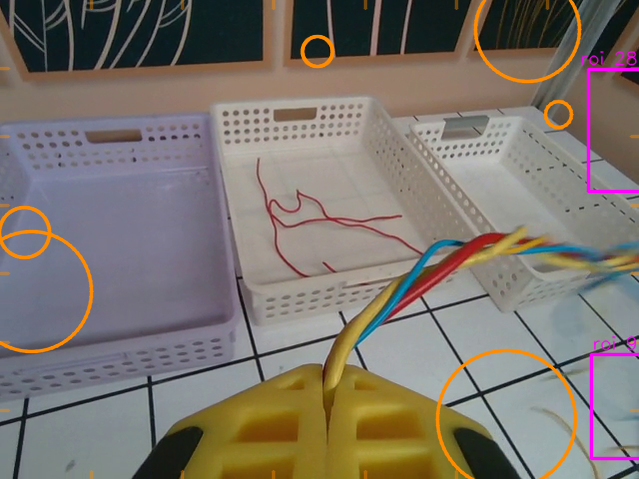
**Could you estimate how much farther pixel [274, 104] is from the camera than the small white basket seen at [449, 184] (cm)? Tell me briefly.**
Around 8.5 cm, I think.

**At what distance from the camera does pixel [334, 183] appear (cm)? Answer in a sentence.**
That's 58.0 cm.

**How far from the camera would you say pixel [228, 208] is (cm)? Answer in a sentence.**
I'd say 41.4 cm.

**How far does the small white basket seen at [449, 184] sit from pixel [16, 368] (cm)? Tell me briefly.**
roughly 46.7 cm

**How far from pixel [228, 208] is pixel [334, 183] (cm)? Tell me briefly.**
About 21.1 cm.

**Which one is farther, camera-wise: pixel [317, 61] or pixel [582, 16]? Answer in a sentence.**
The farther one is pixel [582, 16].

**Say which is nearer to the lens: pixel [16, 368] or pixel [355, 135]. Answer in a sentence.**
Pixel [16, 368] is the nearer one.

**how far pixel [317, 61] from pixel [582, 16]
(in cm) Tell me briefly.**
Roughly 52.7 cm in a straight line.

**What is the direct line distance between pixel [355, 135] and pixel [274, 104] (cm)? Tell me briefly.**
14.5 cm

